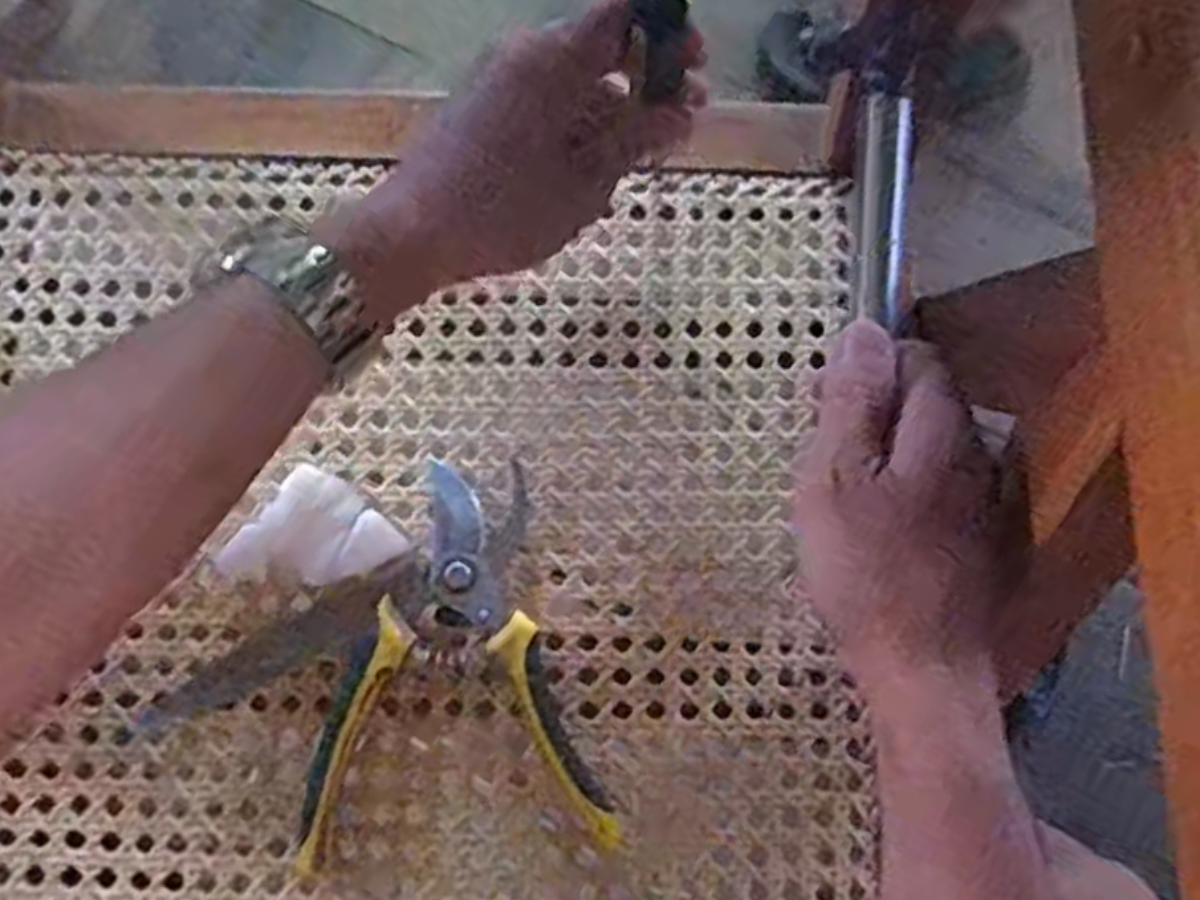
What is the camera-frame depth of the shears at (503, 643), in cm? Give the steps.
Edges: (514, 460), (300, 875)
True span parallel to the image plane ≈ 20.9 cm
Apparent span = √((514 − 300)² + (875 − 460)²) = 467 px
Focal length ≈ 1050 px
Distance from the camera = focal length × true span / apparent span = 1050 × 20.9 / 467 = 47.0 cm
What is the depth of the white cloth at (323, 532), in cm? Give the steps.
Edges: (328, 472), (231, 579)
True span parallel to the image plane ≈ 6.7 cm
Apparent span = √((328 − 231)² + (579 − 472)²) = 144 px
Distance from the camera = focal length × true span / apparent span = 1050 × 6.7 / 144 = 48.9 cm
